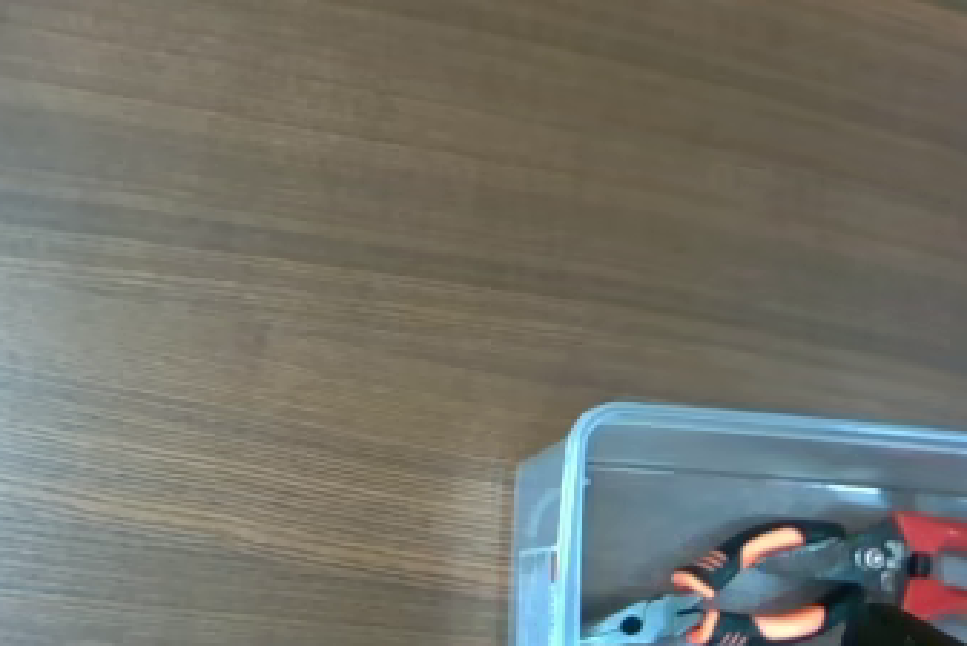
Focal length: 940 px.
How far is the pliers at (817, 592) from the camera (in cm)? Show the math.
Physical size ≈ 5.1 cm
Edge pixels: (817, 521), (818, 633)
Size in pixels = √((818 - 817)² + (633 - 521)²) = 112 px
Depth = focal length · physical size / size in pixels = 940 · 5.1 / 112 = 42.8 cm
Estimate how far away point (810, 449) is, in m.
0.401
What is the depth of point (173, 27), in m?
0.456
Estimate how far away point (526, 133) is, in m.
0.480
